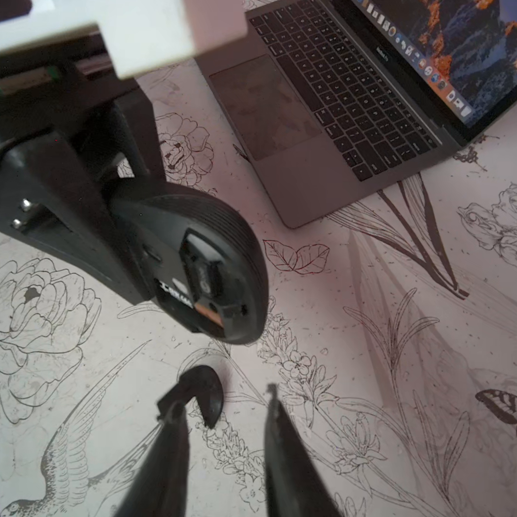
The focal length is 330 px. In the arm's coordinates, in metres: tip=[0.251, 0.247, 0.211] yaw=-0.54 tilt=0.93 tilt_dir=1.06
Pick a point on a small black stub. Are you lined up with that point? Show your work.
Small black stub: at (209, 397)
Going straight down, the gripper lands at: (235, 414)
Offset right in the image ≈ -0.021 m
Offset up in the image ≈ 0.012 m
Image right, in the arm's axes = (cos(yaw), sin(yaw)) = (cos(-0.54), sin(-0.54)) = (0.858, -0.514)
Image up, in the arm's axes = (-sin(yaw), cos(yaw)) = (0.514, 0.858)
Move = offset right × image right + offset up × image up = -0.021 × (0.858, -0.514) + 0.012 × (0.514, 0.858) = (-0.012, 0.021) m
Goal = tip + move = (0.251, 0.247) + (-0.012, 0.021) = (0.239, 0.268) m
Distance to move = √((-0.012)² + 0.021²) = 0.024 m
Lined up (within 0.02 m)? 0.024 ≥ 0.02, so no
